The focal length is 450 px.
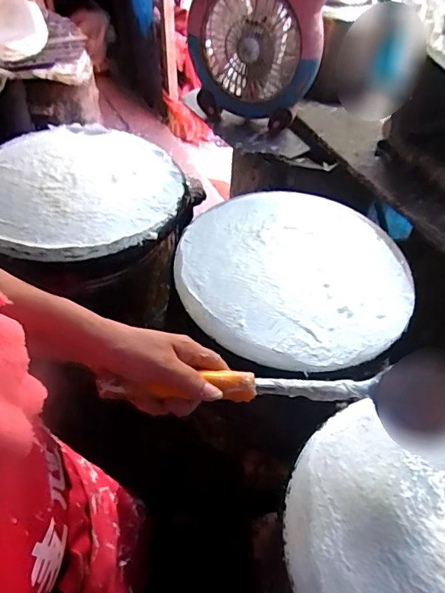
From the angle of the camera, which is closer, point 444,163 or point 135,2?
point 444,163

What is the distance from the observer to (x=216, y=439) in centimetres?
94.2

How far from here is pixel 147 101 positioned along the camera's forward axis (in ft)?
8.865

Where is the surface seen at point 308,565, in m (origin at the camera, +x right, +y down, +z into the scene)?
(0.092, 0.288, 0.436)

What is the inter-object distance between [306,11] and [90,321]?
733mm

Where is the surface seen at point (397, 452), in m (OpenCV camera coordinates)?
(0.216, 0.192, 0.518)

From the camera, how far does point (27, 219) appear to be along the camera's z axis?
2.571ft

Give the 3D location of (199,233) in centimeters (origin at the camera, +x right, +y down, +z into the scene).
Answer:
(-3.6, -9.7, 76.2)

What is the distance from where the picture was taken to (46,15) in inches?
70.79

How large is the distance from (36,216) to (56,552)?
1.940 feet

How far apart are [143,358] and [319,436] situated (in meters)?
0.276

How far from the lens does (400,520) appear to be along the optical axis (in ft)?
1.505

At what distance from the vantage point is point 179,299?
69.0 centimetres

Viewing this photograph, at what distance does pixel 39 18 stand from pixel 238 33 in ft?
3.636

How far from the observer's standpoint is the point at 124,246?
2.507ft

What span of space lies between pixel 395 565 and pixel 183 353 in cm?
32.0

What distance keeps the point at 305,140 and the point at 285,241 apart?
0.337m

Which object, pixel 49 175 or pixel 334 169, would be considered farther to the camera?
pixel 334 169

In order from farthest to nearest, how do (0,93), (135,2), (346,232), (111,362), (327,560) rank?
(135,2)
(0,93)
(346,232)
(327,560)
(111,362)

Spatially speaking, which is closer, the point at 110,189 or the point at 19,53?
the point at 110,189

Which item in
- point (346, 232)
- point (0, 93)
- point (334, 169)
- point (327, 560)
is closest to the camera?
point (327, 560)

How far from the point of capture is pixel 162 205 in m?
0.821

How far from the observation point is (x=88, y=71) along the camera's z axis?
1.723m
